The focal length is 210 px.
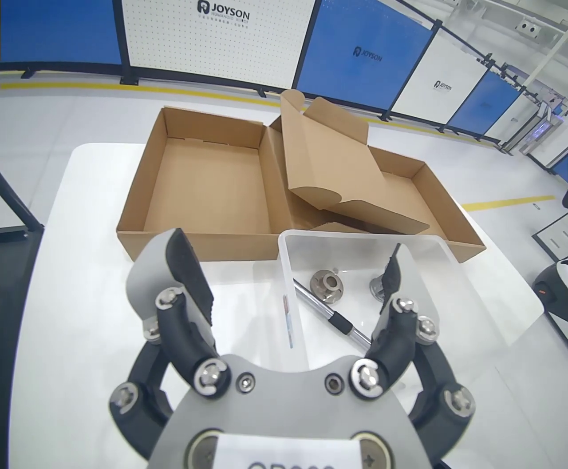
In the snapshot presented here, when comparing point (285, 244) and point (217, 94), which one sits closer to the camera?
point (285, 244)

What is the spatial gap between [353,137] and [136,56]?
1.924 m

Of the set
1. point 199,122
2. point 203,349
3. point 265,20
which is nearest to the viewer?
point 203,349

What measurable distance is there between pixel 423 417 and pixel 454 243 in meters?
0.446

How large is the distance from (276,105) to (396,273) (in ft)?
7.774

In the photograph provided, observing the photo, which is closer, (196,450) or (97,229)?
(196,450)

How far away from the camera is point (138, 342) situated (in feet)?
0.866

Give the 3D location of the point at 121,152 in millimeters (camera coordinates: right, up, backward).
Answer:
(-319, 170, -418)

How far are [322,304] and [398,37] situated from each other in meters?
2.728

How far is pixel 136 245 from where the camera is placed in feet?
0.921

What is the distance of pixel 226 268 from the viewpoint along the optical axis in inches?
13.41

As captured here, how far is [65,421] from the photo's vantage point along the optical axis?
0.203 meters

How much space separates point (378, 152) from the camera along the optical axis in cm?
58.4

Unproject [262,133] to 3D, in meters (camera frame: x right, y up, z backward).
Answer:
(-0.036, 0.243, -0.500)

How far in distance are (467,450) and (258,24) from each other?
93.05 inches

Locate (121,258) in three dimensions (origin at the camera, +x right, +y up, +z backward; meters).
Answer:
(-0.235, -0.033, -0.312)

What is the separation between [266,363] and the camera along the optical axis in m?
0.279

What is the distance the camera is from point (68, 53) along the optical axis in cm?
133.2

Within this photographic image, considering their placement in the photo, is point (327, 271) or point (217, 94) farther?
point (217, 94)

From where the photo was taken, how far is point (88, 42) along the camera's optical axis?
1.330m

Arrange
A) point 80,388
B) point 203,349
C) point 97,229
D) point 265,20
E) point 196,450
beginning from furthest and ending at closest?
point 265,20 > point 97,229 > point 80,388 > point 203,349 > point 196,450

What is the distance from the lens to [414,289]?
8.9 cm

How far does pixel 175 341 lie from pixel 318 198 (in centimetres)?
28.0
